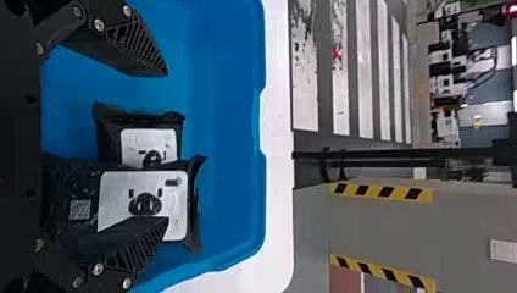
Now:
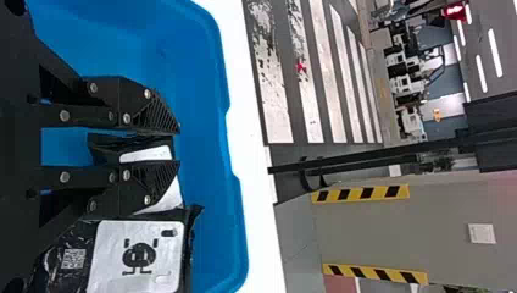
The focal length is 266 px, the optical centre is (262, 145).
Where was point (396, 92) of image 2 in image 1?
[435, 92]
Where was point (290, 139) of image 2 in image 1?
[316, 128]
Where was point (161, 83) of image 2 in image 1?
[203, 57]
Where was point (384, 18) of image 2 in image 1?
[435, 11]
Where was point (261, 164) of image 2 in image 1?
[287, 146]
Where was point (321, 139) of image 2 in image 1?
[346, 132]
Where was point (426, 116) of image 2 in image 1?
[464, 122]
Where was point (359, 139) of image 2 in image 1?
[386, 137]
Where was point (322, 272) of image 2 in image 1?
[329, 262]
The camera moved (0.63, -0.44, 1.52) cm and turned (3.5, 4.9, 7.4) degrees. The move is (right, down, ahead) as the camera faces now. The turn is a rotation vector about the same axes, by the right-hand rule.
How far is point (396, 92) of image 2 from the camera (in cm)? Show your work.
Same point in image 1: (435, 92)
Lens distortion: small
Corrected for the turn = (435, 92) rotated by (-3.5, -4.9, -7.4) degrees = (396, 92)
Shift in x = 396 - 396 = 0 px, too small to triangulate
Estimated depth ~ 681.6 cm
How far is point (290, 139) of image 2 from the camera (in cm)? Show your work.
Same point in image 1: (316, 128)
Lens distortion: small
Corrected for the turn = (316, 128) rotated by (-3.5, -4.9, -7.4) degrees = (291, 139)
Shift in x = 291 - 290 = 1 px, too small to triangulate
Estimated depth ~ 229.4 cm
